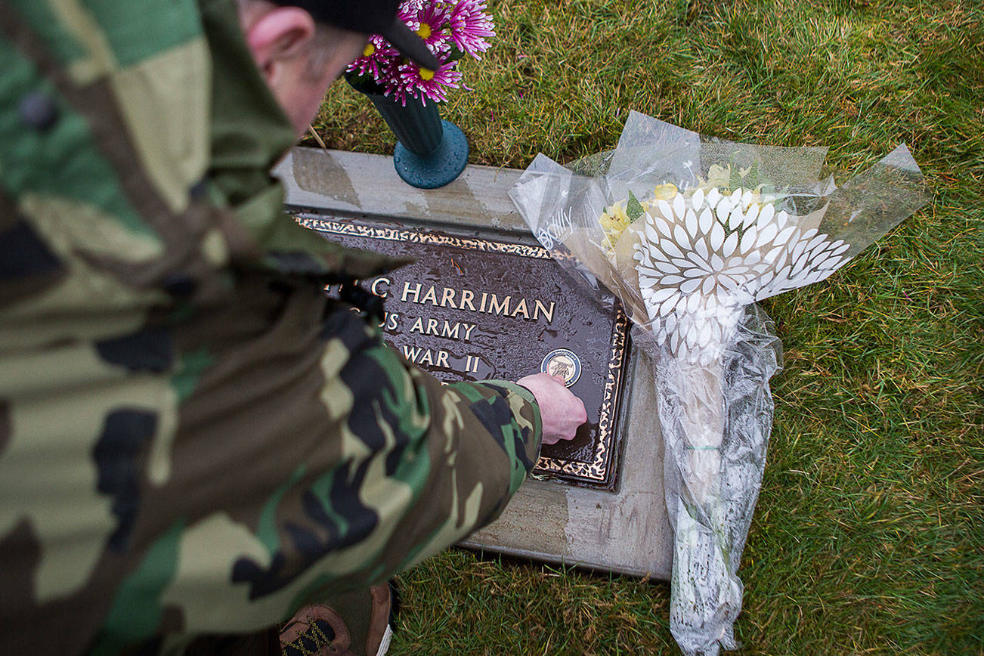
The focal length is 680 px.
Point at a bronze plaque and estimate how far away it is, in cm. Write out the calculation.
Pixel: (501, 326)
Edge pixels: (300, 214), (616, 414)
Size in the image = √((616 − 300)² + (414 − 214)²) = 374 px
True size ≈ 53.5 cm
Distance = focal length × true size / size in the image = 680 × 53.5 / 374 = 97.3 cm
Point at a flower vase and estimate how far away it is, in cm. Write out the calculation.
Pixel: (423, 142)
Edge pixels: (360, 90), (453, 180)
Size in the image = √((453 − 360)² + (180 − 90)²) = 129 px
True size ≈ 19.8 cm
Distance = focal length × true size / size in the image = 680 × 19.8 / 129 = 104.4 cm
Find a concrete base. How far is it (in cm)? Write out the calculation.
Pixel: (537, 502)
Edge pixels: (363, 153), (664, 578)
Size in the image = √((664 − 363)² + (578 − 153)²) = 521 px
True size ≈ 71.8 cm
Distance = focal length × true size / size in the image = 680 × 71.8 / 521 = 93.7 cm
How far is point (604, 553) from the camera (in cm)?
91.2
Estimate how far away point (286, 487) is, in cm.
49.8
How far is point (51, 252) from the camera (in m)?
0.415
